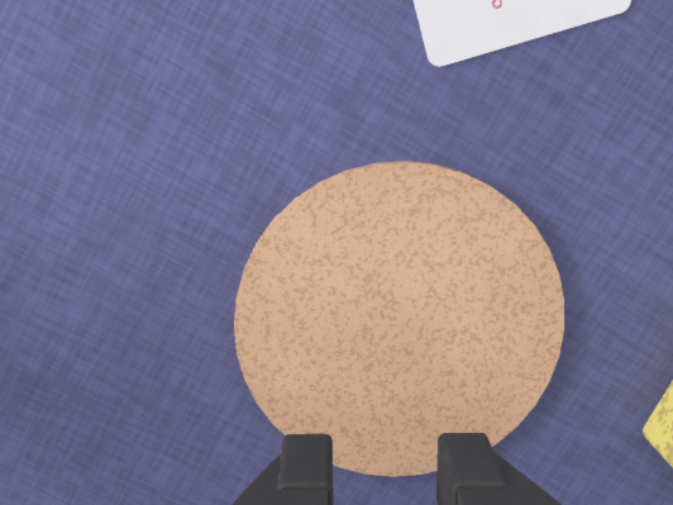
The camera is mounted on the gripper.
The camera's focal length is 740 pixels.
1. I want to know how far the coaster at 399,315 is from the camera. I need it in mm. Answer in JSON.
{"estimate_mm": 207}
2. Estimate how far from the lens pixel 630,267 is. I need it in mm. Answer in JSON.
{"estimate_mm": 210}
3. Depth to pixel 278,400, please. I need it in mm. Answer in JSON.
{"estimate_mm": 212}
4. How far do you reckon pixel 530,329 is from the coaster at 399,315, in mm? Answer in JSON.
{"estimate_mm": 37}
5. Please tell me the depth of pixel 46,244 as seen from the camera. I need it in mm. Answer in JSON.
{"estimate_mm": 203}
